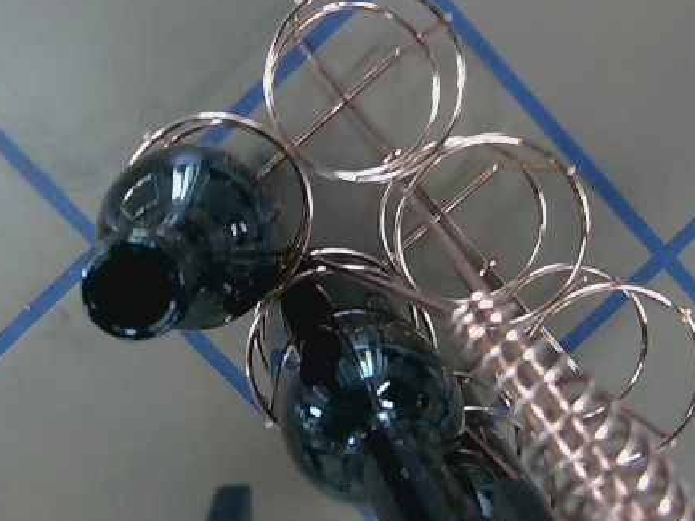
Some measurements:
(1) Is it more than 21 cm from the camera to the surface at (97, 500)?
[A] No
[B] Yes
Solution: B
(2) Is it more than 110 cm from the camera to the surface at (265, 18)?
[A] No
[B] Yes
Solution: A
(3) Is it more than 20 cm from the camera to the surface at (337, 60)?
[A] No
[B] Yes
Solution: B
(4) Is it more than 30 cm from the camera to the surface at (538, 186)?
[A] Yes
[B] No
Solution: A
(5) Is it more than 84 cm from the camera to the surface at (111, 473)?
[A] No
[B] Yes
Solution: A
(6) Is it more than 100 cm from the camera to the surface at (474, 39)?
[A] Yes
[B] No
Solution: B
